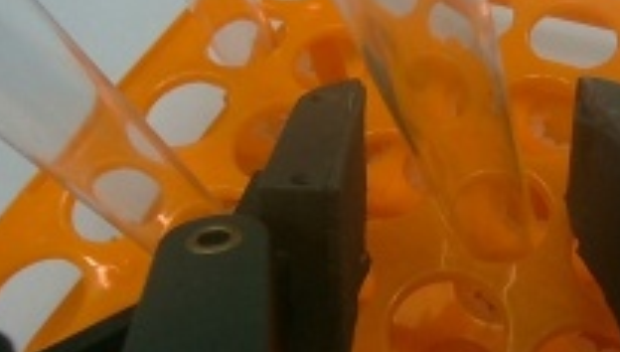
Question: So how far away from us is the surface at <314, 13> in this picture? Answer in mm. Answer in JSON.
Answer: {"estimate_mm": 146}

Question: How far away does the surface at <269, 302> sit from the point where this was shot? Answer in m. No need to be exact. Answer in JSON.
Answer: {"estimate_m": 0.06}

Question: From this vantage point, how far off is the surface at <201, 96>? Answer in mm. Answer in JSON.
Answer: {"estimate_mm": 209}

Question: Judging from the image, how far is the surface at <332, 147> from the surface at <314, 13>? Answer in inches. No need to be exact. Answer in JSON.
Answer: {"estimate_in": 3}

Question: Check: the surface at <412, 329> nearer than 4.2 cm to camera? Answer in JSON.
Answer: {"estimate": false}

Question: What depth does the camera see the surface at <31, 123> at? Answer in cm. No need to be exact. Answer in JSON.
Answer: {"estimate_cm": 8}

